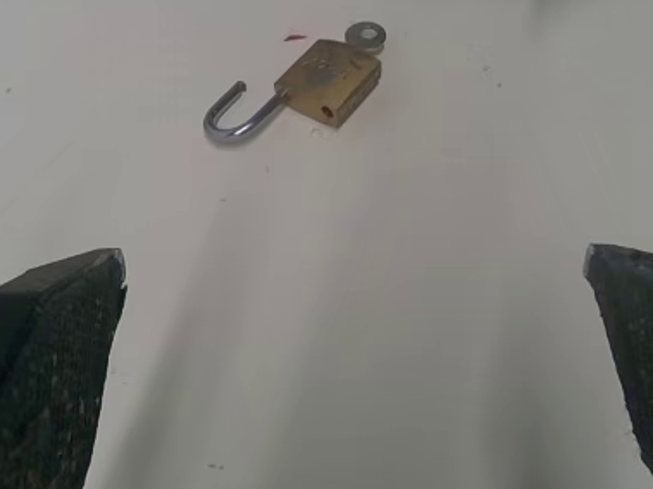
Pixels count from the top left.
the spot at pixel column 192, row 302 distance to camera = 17 centimetres
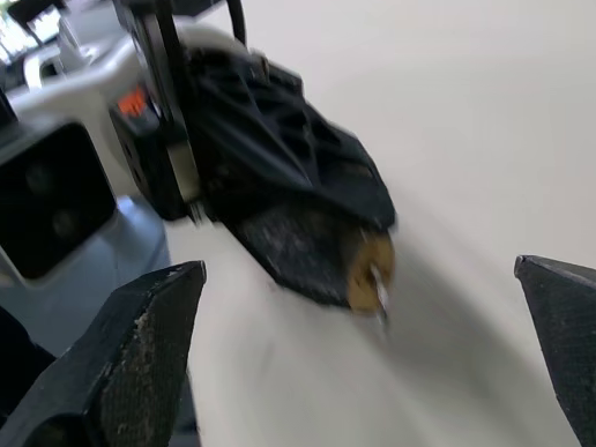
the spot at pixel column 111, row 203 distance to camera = 15 centimetres
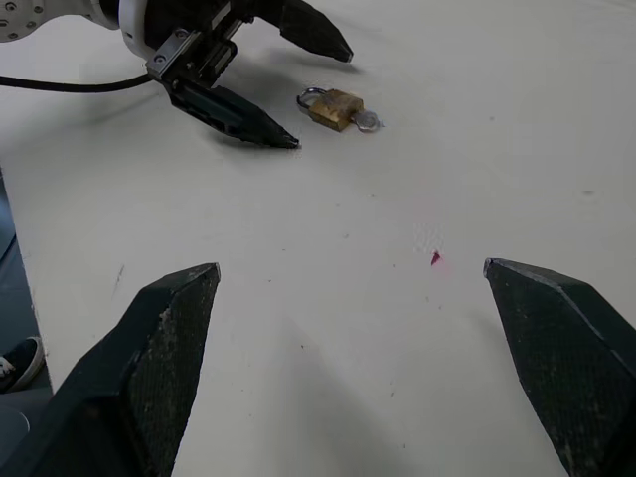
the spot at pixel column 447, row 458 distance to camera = 12 centimetres
